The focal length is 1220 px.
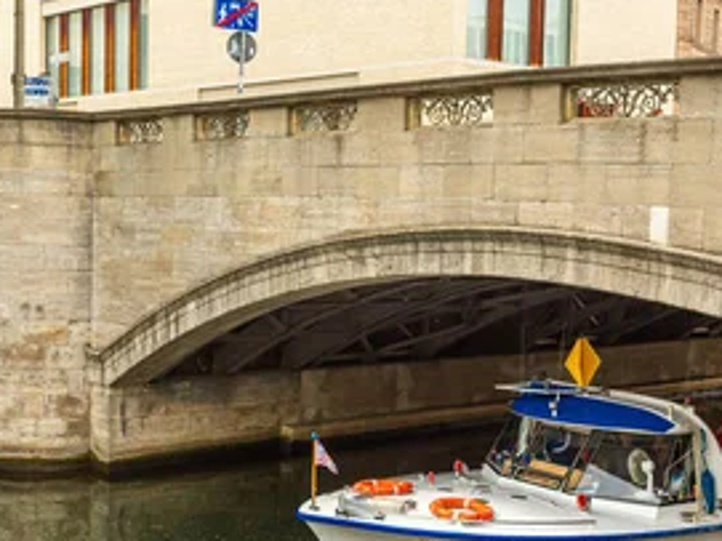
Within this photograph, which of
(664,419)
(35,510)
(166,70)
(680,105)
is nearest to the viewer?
(680,105)

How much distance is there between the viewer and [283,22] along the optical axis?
78.7ft

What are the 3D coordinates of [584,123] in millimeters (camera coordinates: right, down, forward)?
(2088, -1365, 11395)

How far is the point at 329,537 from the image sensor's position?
13194 millimetres

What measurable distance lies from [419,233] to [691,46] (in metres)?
24.4

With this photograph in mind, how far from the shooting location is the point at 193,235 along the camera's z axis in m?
16.5

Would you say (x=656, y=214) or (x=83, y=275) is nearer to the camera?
(x=656, y=214)

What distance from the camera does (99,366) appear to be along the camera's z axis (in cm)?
1791

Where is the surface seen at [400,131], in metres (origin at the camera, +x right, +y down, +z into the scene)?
(0.43, -1.50, 13.24)

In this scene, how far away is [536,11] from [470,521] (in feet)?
39.9

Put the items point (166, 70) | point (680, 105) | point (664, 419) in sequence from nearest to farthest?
point (680, 105) < point (664, 419) < point (166, 70)

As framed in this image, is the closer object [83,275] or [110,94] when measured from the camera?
[83,275]

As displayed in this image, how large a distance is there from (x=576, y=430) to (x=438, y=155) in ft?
13.2

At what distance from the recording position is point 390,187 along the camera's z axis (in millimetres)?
13409

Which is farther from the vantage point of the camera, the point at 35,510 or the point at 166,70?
the point at 166,70

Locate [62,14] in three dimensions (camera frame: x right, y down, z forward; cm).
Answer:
(-766, -656, 3132)

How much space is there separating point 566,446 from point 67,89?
20538 mm

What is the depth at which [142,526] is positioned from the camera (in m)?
16.3

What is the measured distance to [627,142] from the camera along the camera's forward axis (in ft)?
36.3

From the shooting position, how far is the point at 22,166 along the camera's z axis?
17579 millimetres

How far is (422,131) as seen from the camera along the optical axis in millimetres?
13022

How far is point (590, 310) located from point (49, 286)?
993cm

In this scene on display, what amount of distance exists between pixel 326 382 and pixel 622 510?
8.07m
